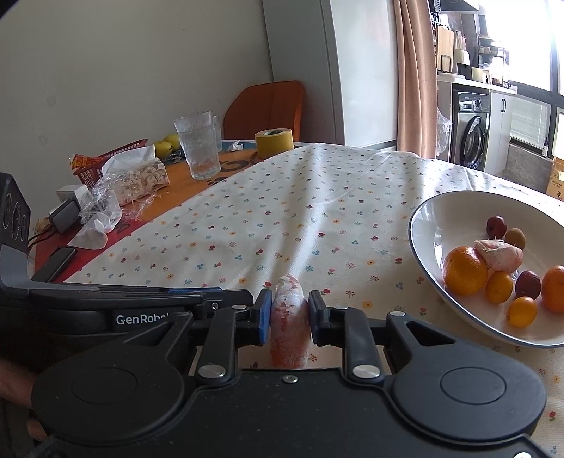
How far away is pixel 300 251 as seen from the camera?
0.253 metres

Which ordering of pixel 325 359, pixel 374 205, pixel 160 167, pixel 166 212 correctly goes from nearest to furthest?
1. pixel 325 359
2. pixel 374 205
3. pixel 166 212
4. pixel 160 167

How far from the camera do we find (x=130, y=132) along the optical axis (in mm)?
998

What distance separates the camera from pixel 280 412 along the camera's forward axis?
0.044 m

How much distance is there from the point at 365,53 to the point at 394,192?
841 mm

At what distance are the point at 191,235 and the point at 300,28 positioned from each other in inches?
41.36

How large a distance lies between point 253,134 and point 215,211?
36.23 inches

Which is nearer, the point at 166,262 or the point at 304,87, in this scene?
the point at 166,262

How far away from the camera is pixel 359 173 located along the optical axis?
0.406m

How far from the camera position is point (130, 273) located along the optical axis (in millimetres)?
260

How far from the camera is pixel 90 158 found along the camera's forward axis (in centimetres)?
54.2

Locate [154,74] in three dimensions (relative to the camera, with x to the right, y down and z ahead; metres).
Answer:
(-0.628, -0.735, 0.936)

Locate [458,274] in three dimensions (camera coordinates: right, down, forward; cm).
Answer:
(12.3, 3.1, 16.2)

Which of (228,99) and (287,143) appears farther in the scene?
(228,99)

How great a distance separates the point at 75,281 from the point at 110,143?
3.351 ft

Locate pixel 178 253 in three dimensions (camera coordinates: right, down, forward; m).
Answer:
(-0.126, 0.024, 0.277)

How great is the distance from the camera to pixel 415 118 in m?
1.030

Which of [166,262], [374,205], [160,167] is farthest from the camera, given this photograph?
[160,167]

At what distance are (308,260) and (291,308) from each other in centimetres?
12.9

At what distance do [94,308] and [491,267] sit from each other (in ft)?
0.796

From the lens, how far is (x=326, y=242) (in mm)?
265

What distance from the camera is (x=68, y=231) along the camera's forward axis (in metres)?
0.387

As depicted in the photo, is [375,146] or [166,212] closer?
[166,212]
